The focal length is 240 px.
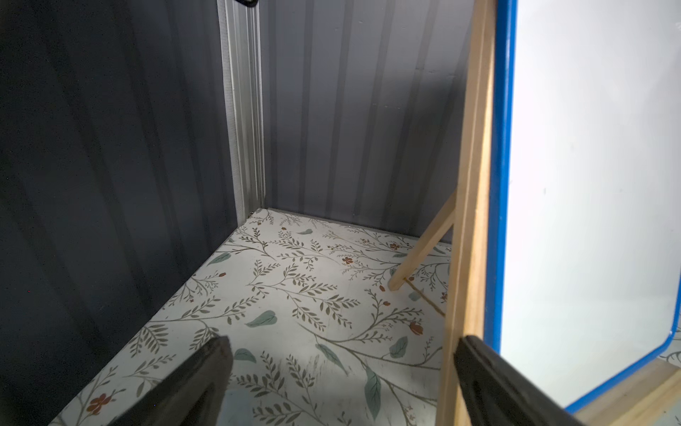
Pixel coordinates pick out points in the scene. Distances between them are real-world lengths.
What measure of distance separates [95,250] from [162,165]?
0.10 m

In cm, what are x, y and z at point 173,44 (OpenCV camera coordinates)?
(-18.5, -17.4, 26.4)

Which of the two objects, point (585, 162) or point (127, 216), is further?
point (127, 216)

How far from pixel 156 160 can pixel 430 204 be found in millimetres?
415

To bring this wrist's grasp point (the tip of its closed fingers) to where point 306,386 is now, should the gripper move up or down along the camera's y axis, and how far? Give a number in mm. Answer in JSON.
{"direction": "down", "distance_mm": 93}

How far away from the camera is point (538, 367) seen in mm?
129

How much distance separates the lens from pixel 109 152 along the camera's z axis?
21.6cm

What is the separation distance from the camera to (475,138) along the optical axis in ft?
0.35

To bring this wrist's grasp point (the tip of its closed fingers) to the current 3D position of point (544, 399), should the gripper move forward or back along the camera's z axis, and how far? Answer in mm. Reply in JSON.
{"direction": "back", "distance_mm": 32}

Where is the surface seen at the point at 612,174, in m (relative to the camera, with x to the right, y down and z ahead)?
(0.154, -0.020, 0.135)

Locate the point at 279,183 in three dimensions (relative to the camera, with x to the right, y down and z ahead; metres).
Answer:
(-0.121, -0.054, 0.474)

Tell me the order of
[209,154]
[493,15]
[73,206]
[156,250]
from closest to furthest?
[493,15]
[73,206]
[156,250]
[209,154]

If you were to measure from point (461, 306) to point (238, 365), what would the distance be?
0.20 metres

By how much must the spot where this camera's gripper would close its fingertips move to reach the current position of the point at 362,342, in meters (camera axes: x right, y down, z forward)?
(0.023, 0.077, 0.155)

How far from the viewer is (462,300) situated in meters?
0.11

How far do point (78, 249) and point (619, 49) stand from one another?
394 millimetres

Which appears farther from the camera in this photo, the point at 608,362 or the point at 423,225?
the point at 423,225

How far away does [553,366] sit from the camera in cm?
13.4

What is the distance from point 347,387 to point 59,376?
0.25 meters

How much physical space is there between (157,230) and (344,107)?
30.9cm

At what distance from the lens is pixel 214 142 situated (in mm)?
357

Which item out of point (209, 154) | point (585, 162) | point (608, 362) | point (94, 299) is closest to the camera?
point (585, 162)

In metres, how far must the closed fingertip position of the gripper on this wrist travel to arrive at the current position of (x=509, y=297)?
0.08

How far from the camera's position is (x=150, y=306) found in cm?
28.5

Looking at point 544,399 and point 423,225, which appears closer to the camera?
point 544,399

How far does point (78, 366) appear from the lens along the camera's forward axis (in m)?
0.22

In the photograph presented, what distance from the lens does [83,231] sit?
0.20 meters
